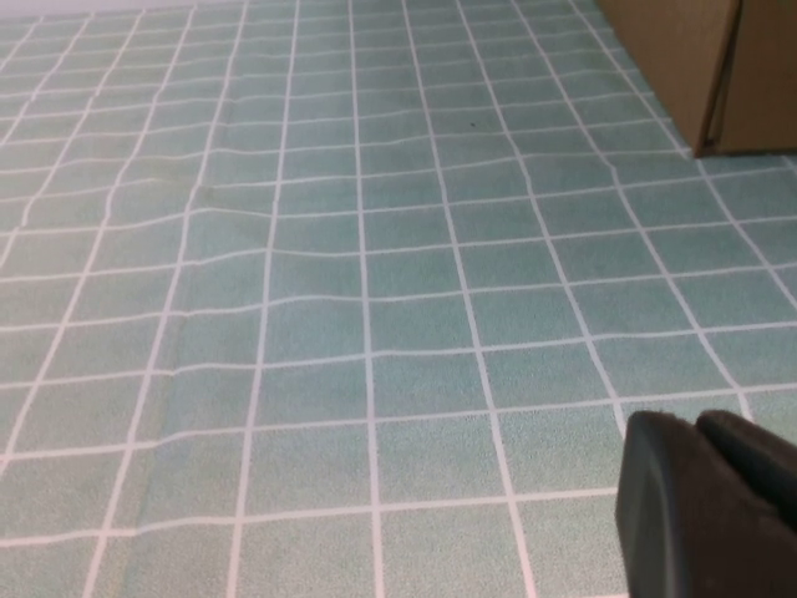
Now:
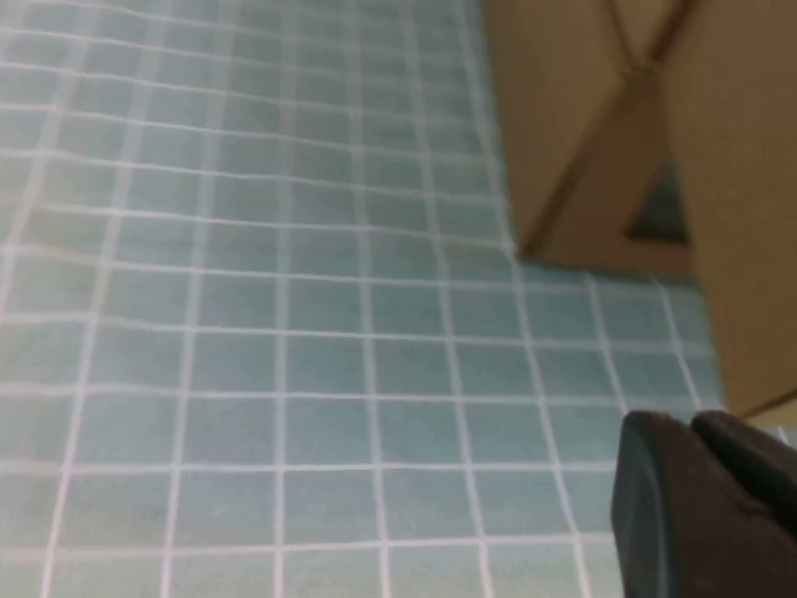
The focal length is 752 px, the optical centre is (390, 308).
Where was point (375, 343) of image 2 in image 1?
[555, 243]
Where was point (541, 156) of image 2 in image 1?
[696, 40]
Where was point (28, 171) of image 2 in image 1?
[195, 165]
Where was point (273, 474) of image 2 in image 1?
[471, 354]
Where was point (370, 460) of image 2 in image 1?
[578, 334]
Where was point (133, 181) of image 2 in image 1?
[290, 160]
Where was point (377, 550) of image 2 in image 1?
[609, 406]
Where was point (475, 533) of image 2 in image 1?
[728, 385]
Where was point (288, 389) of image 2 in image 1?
[470, 287]
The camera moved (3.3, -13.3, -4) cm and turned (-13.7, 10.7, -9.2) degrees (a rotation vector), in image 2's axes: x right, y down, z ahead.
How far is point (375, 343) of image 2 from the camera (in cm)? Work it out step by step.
In image 1: (555, 243)
Lens distortion: small
With the camera's turn undone = (555, 243) rotated by (13.7, -10.7, 9.2) degrees = (439, 76)
Shift in y = 76 − 343 = -267 px
Pixels from centre = 76 − 308 = -232 px
Depth = (focal length × move down − pixels from centre × move ahead) ÷ shift = (752 × (-13.3) − (-232) × (-4)) ÷ (-267) = (-10001.6 − 928) ÷ (-267) = -10929.6 ÷ (-267) = 40.9 cm
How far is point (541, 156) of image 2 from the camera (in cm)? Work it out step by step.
In image 1: (696, 40)
Lens distortion: small
With the camera's turn undone = (696, 40) rotated by (13.7, -10.7, 9.2) degrees = (621, -113)
Shift in y = -113 − 156 = -269 px
Pixels from centre = -113 − 308 = -421 px
Depth = (focal length × move down − pixels from centre × move ahead) ÷ shift = (752 × (-13.3) − (-421) × (-4)) ÷ (-269) = (-10001.6 − 1684) ÷ (-269) = -11685.6 ÷ (-269) = 43.4 cm
